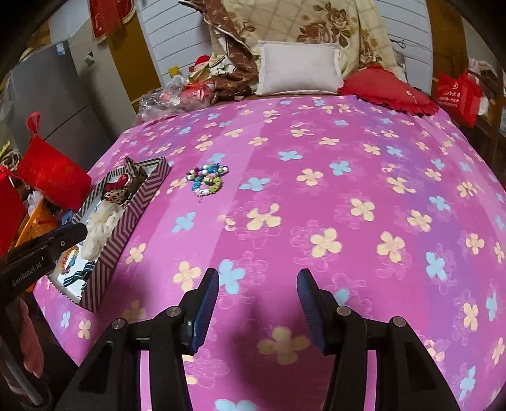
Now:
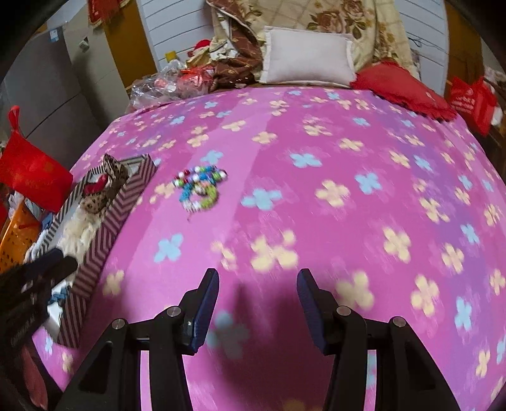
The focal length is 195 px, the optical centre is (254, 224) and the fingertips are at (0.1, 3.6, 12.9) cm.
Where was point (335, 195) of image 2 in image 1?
[312, 178]
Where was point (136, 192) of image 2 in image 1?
[155, 186]
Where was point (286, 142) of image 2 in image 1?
[276, 143]
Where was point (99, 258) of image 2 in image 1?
[124, 235]
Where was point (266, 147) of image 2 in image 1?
[259, 148]
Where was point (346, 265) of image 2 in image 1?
[318, 224]
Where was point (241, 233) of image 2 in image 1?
[239, 207]
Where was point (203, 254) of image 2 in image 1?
[210, 224]
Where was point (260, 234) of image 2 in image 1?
[253, 207]
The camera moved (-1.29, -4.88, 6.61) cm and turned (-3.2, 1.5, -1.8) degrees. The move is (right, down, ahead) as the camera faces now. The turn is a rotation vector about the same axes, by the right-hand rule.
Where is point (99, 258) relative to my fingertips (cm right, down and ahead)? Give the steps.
Match in image 1: (124, 235)
Lens distortion: too large to triangulate
Depth by eye ≈ 19.8 cm
Right of the camera ≈ -20.9 cm
Down from the camera ≈ 4.6 cm
From the fingertips = (right, down, depth) - fingertips = (-20.9, 4.6, 19.8) - (0.1, 3.6, 12.9) = (-21.0, 1.0, 6.9) cm
Between the fingers? no
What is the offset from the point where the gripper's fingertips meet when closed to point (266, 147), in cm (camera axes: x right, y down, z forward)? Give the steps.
Match in image 1: (259, 148)
Lens distortion: small
With the camera's turn undone = (259, 148) rotated by (3.2, -1.5, 1.8) degrees = (257, 135)
Shift in y = 135 - 147 = -12 px
Pixels from centre = 135 - 224 = -89 px
Depth = (focal length * move down - pixels from centre * move ahead) / shift = (195 * (-4.88) - (-89) * 6.61) / (-12) = (-951.6 - (-588.29)) / (-12) = -363.31 / (-12) = 30.3 cm
Right of the camera ≈ 2.0 cm
Down from the camera ≈ -12.7 cm
From the fingertips = (right, down, depth) - fingertips = (2.0, -12.7, 30.3) - (0.1, 3.6, 12.9) = (1.9, -16.3, 17.4) cm
Between the fingers? no
